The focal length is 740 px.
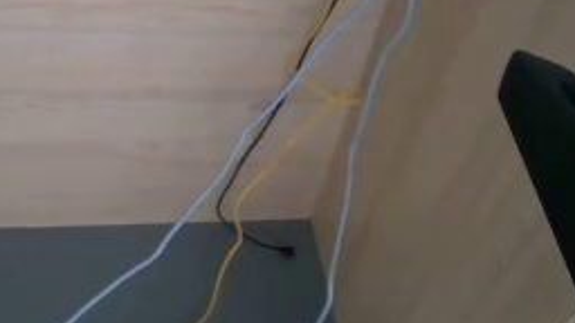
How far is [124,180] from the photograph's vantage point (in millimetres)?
1122

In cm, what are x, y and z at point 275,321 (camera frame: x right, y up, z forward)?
(-2.8, -24.7, 115.9)

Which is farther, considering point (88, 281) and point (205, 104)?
point (88, 281)

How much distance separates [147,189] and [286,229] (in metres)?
0.25

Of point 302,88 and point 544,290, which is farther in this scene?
point 302,88

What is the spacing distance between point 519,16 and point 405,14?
0.699 feet

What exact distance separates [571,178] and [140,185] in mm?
1052

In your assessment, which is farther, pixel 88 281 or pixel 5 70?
pixel 88 281

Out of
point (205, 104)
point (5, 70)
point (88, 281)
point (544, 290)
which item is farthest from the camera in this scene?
point (88, 281)

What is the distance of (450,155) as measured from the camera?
82.2cm

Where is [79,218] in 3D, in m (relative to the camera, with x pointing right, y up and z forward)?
(-0.345, -0.097, 1.175)

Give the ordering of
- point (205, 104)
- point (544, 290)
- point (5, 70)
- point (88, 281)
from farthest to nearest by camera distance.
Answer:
point (88, 281) → point (205, 104) → point (5, 70) → point (544, 290)

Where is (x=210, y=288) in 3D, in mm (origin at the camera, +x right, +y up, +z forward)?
(-129, -200, 1163)

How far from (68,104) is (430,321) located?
534mm

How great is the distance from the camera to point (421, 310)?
91.1 centimetres

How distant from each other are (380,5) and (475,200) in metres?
0.27

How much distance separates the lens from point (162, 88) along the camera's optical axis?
38.81 inches

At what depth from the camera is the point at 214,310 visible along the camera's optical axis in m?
1.15

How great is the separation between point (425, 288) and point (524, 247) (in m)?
0.21

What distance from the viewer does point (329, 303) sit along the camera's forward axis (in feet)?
3.90

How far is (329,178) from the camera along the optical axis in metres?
1.17

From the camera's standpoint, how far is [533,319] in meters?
0.71

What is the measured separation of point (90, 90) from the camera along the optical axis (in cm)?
96.8
